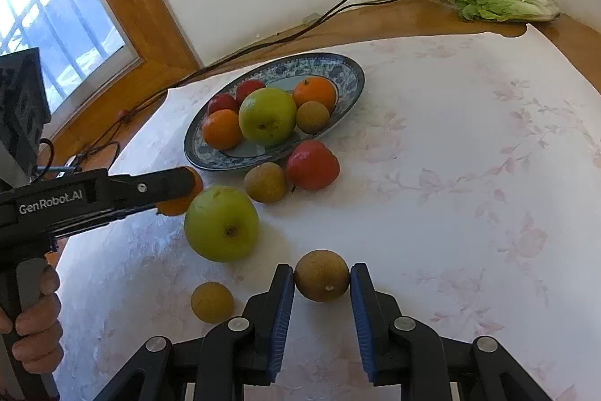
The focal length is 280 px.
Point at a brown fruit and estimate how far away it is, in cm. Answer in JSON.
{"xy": [321, 274], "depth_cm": 11.2}
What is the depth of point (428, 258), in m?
0.129
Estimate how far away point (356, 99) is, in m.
0.194
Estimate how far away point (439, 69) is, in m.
0.225
